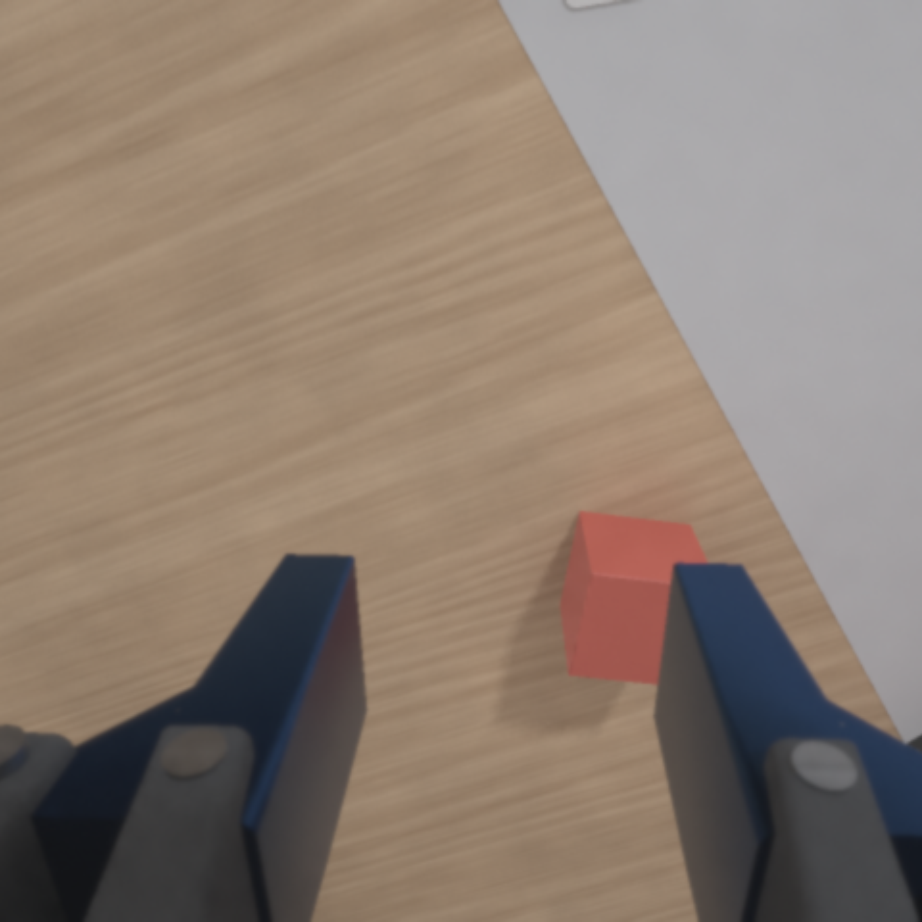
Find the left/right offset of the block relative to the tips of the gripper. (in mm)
31 to the right
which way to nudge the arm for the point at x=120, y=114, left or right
left
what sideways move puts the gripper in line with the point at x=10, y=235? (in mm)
146 to the left
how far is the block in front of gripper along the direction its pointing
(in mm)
116
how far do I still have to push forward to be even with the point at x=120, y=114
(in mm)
152
